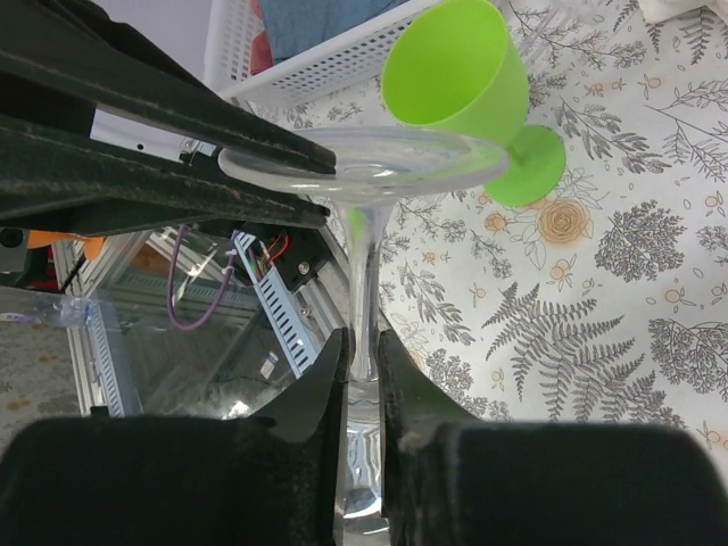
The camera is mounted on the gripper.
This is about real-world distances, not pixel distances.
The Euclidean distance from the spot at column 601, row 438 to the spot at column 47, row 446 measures 1.6 in.
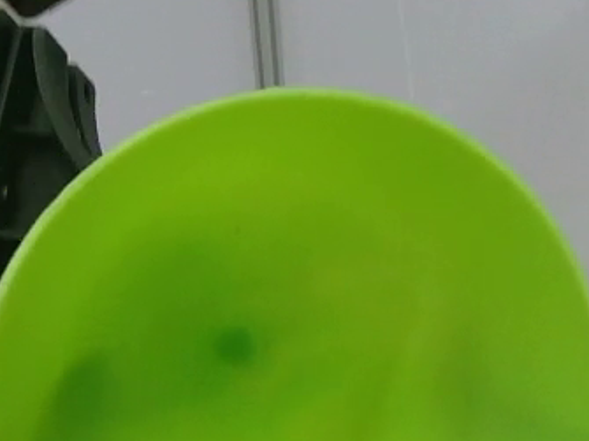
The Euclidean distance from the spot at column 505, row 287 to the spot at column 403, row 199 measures 0.7 in.
